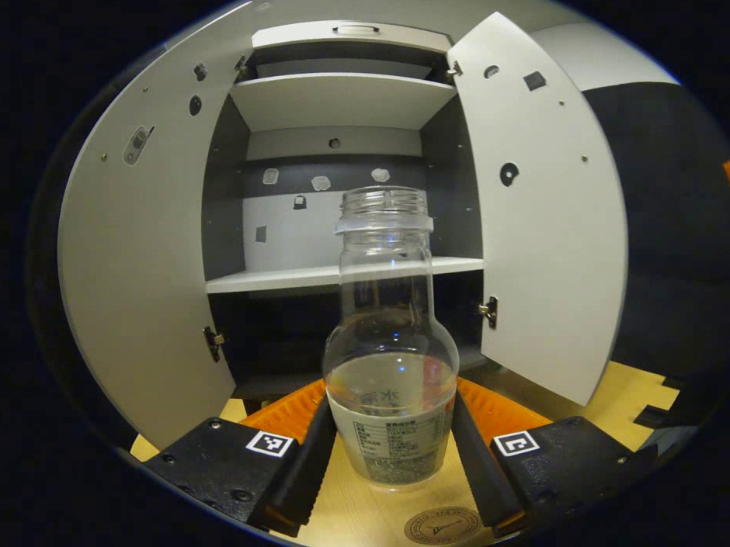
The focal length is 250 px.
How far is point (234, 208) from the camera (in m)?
0.46
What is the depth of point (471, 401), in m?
0.11
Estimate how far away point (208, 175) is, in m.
0.30
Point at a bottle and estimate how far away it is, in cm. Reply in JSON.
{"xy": [392, 358], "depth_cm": 9.2}
